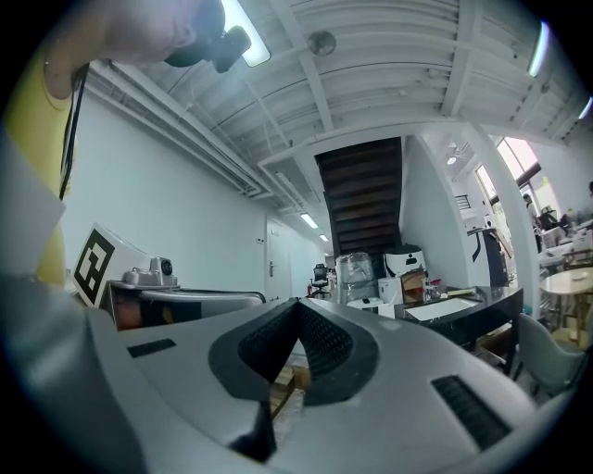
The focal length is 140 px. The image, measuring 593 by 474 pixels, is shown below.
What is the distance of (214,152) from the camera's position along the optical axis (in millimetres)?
1488

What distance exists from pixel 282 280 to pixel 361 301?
1.987 metres

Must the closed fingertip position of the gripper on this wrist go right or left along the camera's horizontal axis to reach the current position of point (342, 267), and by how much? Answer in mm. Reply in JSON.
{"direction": "right", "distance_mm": 684}

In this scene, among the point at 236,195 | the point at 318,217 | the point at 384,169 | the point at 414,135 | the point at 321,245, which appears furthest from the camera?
the point at 321,245

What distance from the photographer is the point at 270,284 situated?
2701 mm

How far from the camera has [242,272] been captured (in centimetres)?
210.8

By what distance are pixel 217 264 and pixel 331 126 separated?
2276mm

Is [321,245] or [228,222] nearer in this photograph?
[228,222]

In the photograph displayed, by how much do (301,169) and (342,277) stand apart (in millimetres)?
1765

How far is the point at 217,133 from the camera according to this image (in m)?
1.472

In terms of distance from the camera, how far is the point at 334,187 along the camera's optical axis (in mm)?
2271

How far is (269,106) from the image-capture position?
1252 mm

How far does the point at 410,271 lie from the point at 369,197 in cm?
137.9

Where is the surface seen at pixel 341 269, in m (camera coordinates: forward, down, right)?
(2.065, 0.557, 0.661)

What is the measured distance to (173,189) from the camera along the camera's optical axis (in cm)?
128.2

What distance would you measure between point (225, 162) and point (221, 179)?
0.393m

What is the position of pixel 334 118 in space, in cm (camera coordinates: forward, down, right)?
(146.0, -146.5, 45.2)

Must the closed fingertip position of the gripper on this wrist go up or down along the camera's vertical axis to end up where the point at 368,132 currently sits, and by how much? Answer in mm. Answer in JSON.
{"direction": "up", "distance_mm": 1278}

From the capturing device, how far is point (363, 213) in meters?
2.460

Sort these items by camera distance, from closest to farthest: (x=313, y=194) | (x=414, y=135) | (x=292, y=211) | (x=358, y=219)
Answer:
(x=414, y=135) < (x=358, y=219) < (x=313, y=194) < (x=292, y=211)

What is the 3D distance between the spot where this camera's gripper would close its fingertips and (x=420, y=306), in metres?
1.143

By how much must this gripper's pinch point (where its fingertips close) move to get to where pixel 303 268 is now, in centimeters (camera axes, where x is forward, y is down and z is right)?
(424.5, 103.4, 16.5)

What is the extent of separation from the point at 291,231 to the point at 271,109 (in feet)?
9.883

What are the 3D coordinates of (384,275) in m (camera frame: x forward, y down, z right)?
(2.279, 0.765, 1.568)

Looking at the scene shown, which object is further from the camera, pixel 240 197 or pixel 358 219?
pixel 358 219

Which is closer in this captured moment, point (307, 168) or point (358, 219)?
point (307, 168)

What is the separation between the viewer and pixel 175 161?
1286mm
